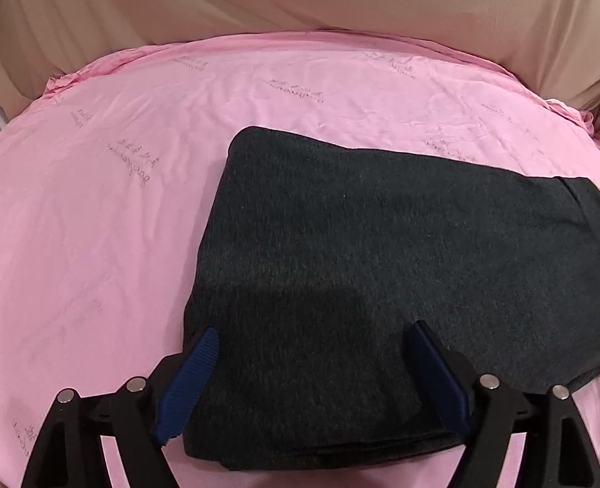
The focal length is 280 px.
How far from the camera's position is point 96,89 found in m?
0.36

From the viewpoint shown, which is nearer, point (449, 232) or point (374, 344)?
point (374, 344)

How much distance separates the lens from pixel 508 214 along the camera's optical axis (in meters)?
0.16

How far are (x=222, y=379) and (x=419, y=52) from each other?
594 mm

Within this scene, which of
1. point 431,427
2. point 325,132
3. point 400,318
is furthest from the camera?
point 325,132

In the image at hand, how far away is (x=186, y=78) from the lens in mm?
341

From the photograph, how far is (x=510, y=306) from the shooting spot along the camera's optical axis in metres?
0.12

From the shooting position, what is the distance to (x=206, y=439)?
8.9cm

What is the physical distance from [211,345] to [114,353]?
7.5 centimetres

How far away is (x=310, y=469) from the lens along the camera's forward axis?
0.09 metres

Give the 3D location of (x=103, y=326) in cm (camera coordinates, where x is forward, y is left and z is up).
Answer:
(13.3, 12.0, -4.8)

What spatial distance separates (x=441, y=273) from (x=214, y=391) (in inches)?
4.82

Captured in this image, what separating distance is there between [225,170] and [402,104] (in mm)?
245

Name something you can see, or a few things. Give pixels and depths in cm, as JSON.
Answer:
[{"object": "pink printed sheet", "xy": [131, 207], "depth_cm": 18.9}]

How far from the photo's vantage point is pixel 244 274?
0.427ft

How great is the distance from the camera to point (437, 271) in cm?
13.2

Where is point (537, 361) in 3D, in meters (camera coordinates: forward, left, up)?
(0.097, -0.124, -0.061)

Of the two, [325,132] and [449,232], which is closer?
[449,232]
